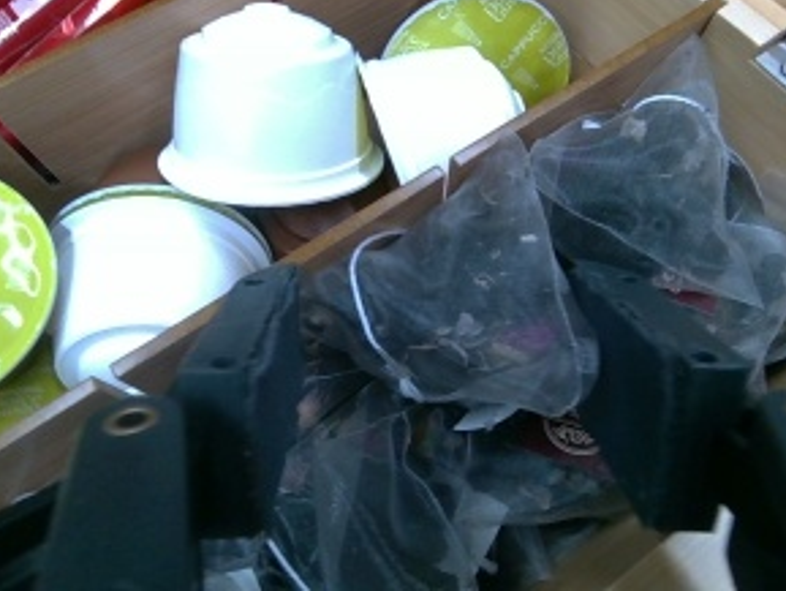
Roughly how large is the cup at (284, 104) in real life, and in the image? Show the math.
Physical size: about 4.0 cm
Opposite edges: (175, 104), (363, 104)
Size in pixels = 363 - 175 = 188 px
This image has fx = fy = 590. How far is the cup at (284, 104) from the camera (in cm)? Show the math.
Distance from the camera = focal length * physical size / size in pixels = 590 * 4.0 / 188 = 12.6 cm
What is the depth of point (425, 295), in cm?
9.9
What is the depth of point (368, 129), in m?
0.131
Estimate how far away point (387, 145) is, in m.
0.121
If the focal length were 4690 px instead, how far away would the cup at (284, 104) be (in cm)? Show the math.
Distance from the camera = focal length * physical size / size in pixels = 4690 * 4.0 / 188 = 99.8 cm
